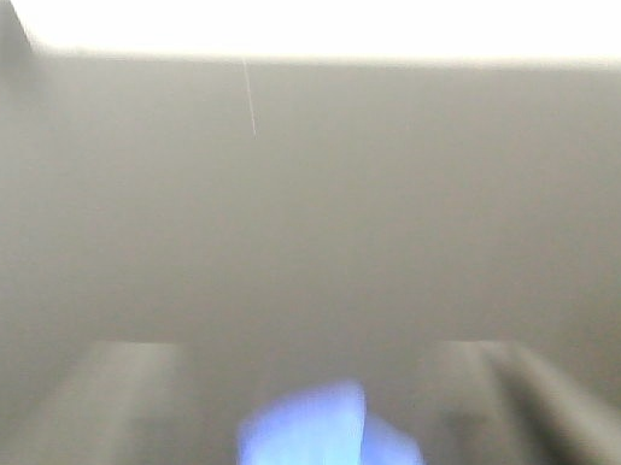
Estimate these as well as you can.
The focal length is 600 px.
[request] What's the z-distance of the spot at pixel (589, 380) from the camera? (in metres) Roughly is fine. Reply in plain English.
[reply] Approximately 0.39 metres.
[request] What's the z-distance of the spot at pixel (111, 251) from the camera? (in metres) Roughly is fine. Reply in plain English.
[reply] Approximately 0.49 metres.
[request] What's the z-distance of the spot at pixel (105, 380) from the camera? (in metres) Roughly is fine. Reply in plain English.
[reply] Approximately 0.10 metres.
